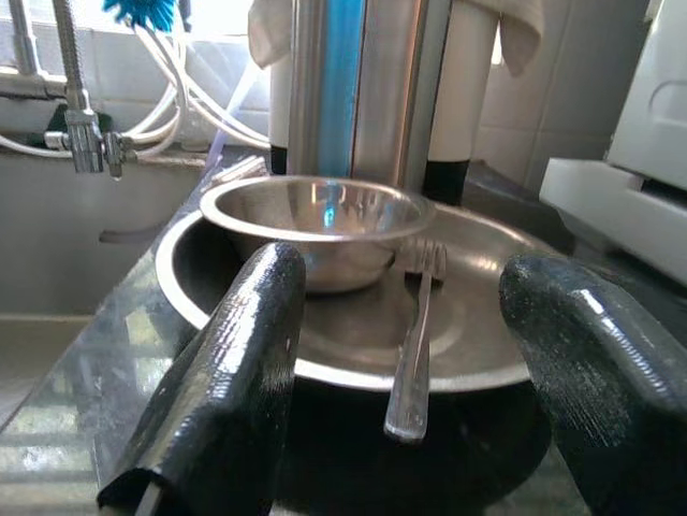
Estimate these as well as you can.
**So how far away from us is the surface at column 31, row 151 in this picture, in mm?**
~480 millimeters.

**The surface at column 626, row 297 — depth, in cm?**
~7 centimeters.

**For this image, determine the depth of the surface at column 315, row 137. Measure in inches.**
~13 inches.

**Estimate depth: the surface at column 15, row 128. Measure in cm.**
~51 centimeters.

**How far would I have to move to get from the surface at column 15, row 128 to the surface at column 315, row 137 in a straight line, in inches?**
~16 inches.

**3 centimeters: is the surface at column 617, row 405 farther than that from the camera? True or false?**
True.

